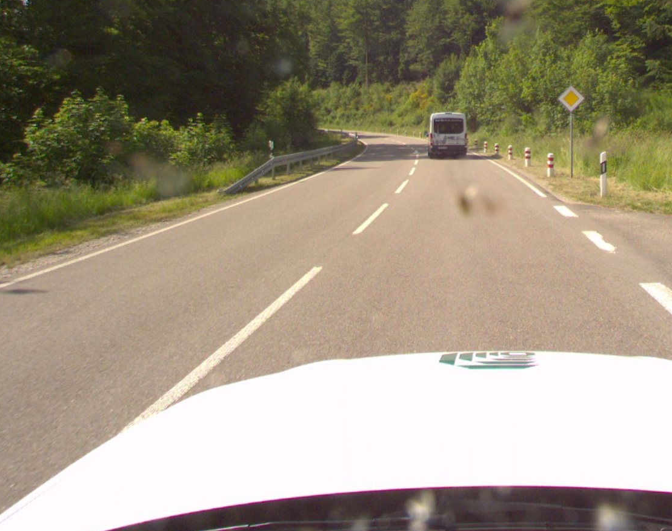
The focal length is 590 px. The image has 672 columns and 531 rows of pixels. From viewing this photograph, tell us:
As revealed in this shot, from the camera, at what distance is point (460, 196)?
1330cm

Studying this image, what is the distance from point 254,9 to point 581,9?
3028 centimetres

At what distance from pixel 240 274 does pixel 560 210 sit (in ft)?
19.7

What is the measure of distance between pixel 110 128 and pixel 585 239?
13654mm

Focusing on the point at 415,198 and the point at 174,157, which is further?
the point at 174,157

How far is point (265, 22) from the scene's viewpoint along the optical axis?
181ft

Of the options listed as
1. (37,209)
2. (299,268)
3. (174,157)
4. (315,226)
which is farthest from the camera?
(174,157)

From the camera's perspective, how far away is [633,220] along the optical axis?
9.01 meters

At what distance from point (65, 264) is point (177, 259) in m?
1.43

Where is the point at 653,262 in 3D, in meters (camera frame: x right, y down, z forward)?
(3.54, 0.06, 6.17)

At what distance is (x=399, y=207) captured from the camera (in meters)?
12.1

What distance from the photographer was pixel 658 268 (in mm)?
5922

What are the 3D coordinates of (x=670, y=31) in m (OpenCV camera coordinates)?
(21.26, -14.32, 32.34)

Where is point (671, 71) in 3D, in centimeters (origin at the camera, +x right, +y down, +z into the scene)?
(2123, -1173, 3261)

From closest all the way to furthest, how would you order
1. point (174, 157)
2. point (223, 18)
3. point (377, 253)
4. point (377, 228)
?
point (377, 253), point (377, 228), point (174, 157), point (223, 18)

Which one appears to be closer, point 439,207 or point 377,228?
point 377,228

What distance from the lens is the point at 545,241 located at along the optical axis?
7.62 meters

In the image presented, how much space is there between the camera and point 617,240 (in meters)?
7.35

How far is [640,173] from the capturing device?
43.1ft

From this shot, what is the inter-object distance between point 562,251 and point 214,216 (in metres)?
7.63

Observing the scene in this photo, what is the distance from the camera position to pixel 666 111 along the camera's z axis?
22.5 meters

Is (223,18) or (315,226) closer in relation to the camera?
(315,226)

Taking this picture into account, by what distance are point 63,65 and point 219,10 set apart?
1813 centimetres
